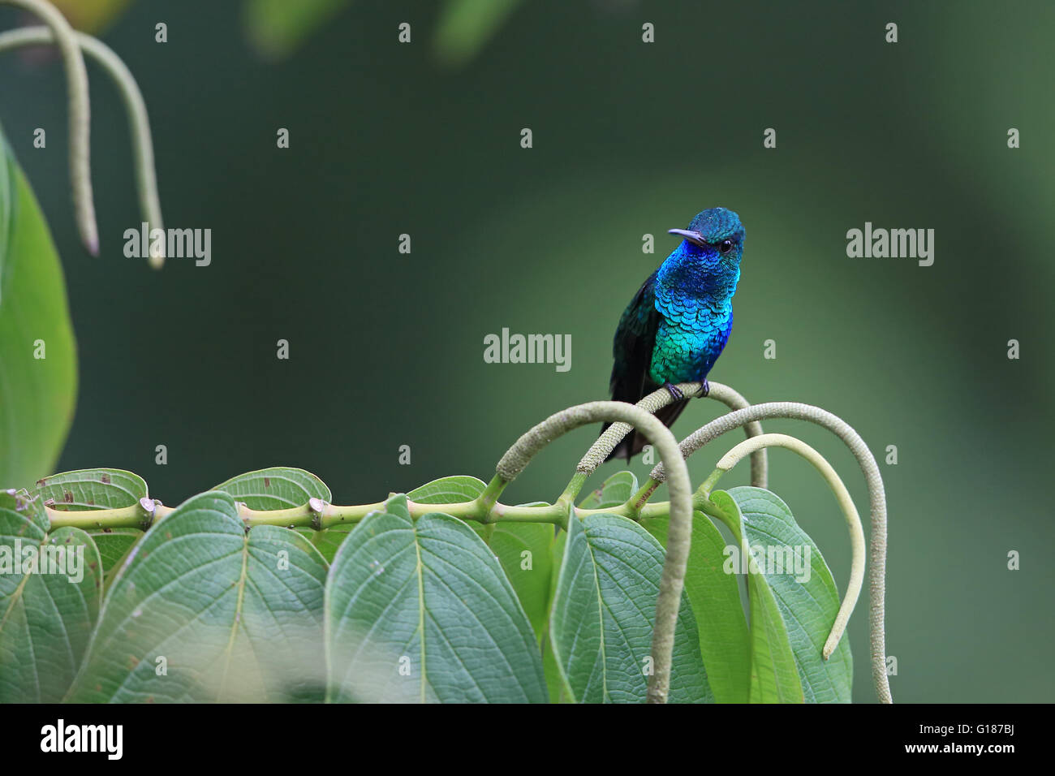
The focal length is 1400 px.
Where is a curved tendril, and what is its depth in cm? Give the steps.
Position in the image: (675, 523)
Opposite edges: (584, 406), (665, 701)
Size in the image = √((665 − 584)² + (701 − 406)²) = 306 px
Physical size ≈ 8.3 cm
Distance from the camera = focal length × physical size / size in the image = 1400 × 8.3 / 306 = 38.0 cm
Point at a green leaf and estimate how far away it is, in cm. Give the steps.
Position in the image: (211, 614)
Opposite edges: (88, 653), (325, 578)
Size in the image = √((325 − 88)² + (653 − 578)²) = 249 px
Physical size ≈ 6.8 cm
Distance from the camera = focal length × physical size / size in the image = 1400 × 6.8 / 249 = 38.2 cm
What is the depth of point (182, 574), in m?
0.386
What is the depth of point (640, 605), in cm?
41.6
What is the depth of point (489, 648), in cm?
39.5
